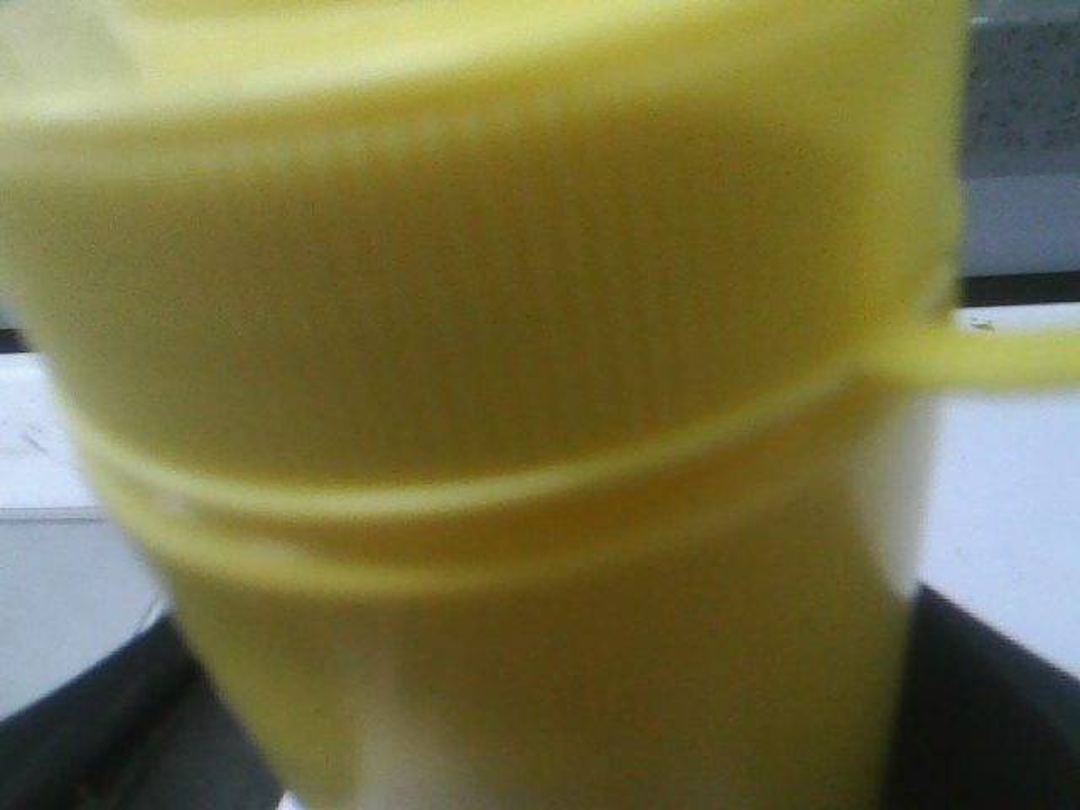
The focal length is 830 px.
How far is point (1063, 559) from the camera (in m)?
0.208
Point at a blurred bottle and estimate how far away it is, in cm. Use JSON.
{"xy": [507, 338], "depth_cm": 19.6}
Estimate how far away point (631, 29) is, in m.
0.201
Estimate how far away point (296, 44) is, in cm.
24.3
